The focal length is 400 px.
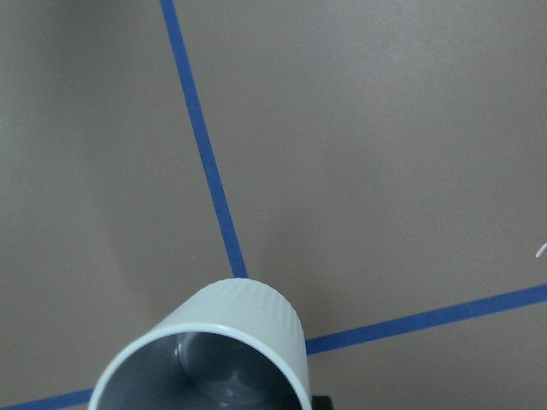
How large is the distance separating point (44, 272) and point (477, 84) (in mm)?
337

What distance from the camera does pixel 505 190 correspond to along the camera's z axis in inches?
9.72

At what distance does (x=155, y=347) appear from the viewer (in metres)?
0.172

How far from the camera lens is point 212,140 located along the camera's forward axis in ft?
0.932

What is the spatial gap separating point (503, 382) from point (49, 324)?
317 millimetres

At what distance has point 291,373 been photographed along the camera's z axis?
126 mm

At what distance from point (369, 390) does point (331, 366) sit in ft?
0.092

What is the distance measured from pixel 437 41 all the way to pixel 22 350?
1.230 ft

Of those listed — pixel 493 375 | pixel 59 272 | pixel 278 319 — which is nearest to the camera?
pixel 278 319

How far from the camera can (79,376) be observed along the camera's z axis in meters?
0.293

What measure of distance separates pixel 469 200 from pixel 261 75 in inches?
6.38

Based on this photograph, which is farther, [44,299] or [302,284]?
[44,299]

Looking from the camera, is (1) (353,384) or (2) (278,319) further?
(1) (353,384)

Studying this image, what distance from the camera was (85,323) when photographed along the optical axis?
29.4cm

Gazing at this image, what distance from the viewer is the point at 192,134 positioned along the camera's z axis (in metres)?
0.287

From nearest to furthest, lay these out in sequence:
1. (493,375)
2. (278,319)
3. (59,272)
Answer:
(278,319)
(493,375)
(59,272)

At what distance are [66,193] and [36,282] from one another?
72mm

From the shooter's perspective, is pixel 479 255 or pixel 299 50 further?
pixel 299 50

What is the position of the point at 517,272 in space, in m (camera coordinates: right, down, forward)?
(0.150, 0.042, 0.243)

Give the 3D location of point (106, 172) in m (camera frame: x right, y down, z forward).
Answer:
(-0.127, -0.023, 0.298)

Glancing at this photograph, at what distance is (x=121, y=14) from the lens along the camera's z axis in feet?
0.993

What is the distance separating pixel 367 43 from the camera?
0.878ft

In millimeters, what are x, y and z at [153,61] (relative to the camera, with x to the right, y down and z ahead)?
(-91, -106, 296)
